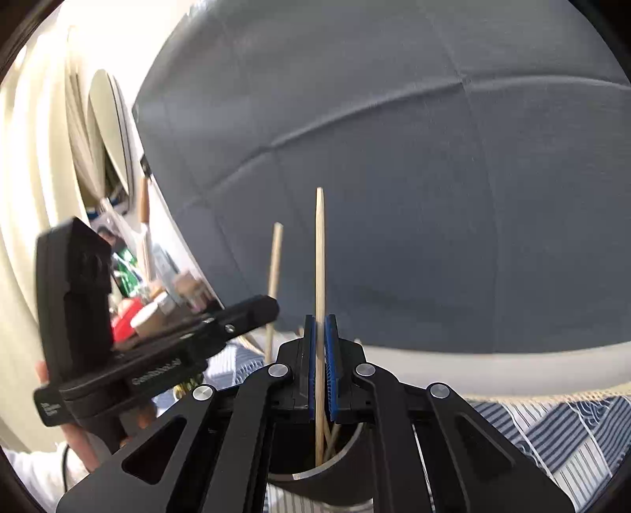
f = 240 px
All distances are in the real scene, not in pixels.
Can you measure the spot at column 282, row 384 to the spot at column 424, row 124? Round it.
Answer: Approx. 20 centimeters.
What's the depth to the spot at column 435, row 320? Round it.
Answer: Approx. 26 centimeters.
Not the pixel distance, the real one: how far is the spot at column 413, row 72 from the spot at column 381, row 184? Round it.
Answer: Approx. 11 centimeters.
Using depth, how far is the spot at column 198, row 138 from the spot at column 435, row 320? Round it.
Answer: Approx. 41 centimeters.
